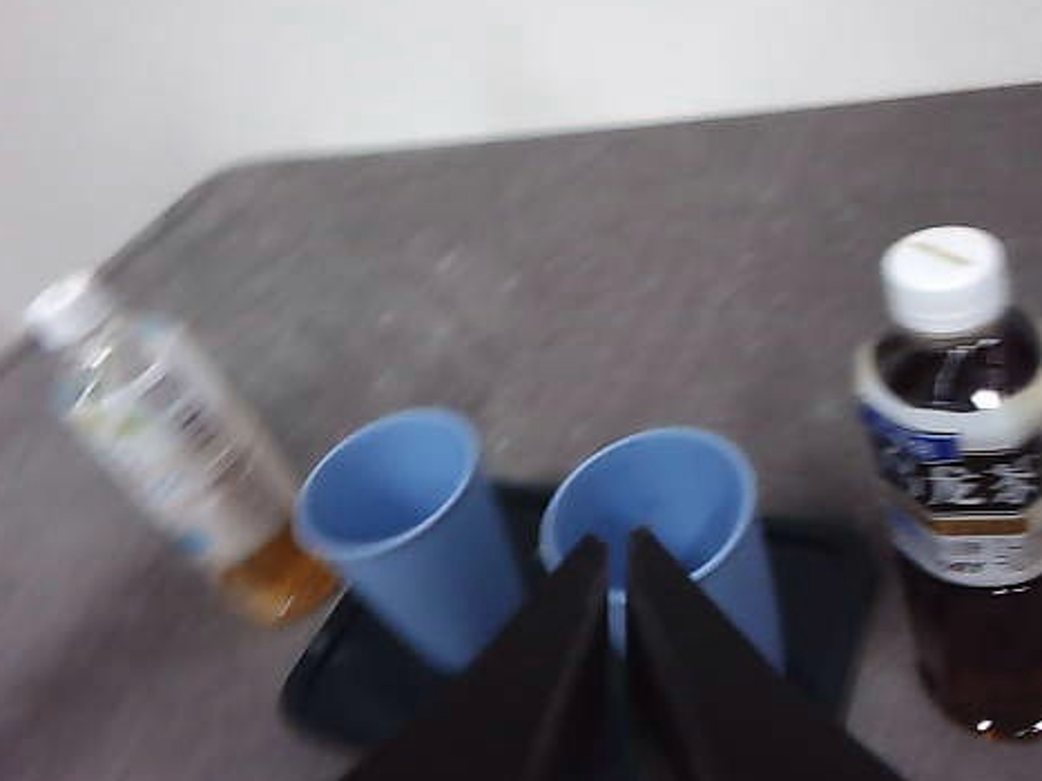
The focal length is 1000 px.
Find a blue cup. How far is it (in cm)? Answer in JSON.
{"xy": [398, 507], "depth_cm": 47.7}
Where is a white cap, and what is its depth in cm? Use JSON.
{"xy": [942, 273], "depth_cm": 27.9}
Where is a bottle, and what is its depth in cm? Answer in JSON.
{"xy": [962, 384], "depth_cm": 28.4}
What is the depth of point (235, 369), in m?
0.75
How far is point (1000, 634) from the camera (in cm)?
33.9
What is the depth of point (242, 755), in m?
0.48
